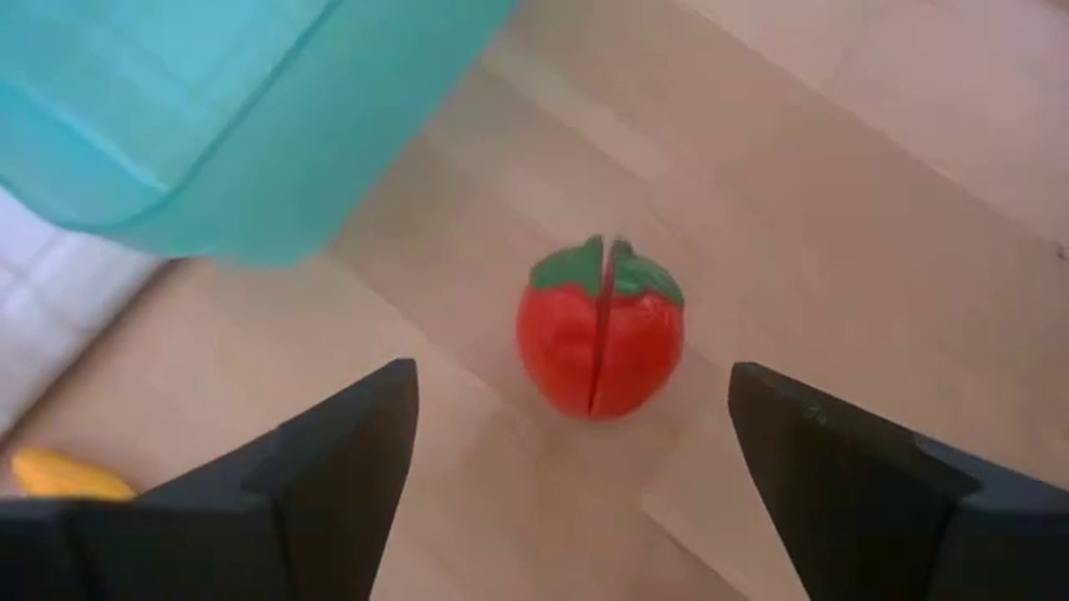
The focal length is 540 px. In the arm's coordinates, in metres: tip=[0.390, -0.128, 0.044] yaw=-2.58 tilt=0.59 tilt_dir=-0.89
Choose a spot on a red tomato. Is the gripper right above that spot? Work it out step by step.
Red tomato: pixel (598, 324)
Where the gripper would land: (582, 395)
Gap right in the picture ≈ 0.004 m
Gap up in the picture ≈ 0.016 m
Picture right, in the arm's axes = (cos(yaw), sin(yaw)) = (cos(-2.58), sin(-2.58)) = (-0.846, -0.533)
Picture up, in the arm's axes = (-sin(yaw), cos(yaw)) = (0.533, -0.846)
Move = gap right × picture right + gap up × picture up = 0.004 × (-0.846, -0.533) + 0.016 × (0.533, -0.846) = (0.005, -0.016) m
Goal = tip + move = (0.390, -0.128) + (0.005, -0.016) = (0.395, -0.144) m
Distance to move = √(0.005² + (-0.016)²) = 0.017 m
Lined up (within 0.02 m)? 0.017 < 0.02, so yes
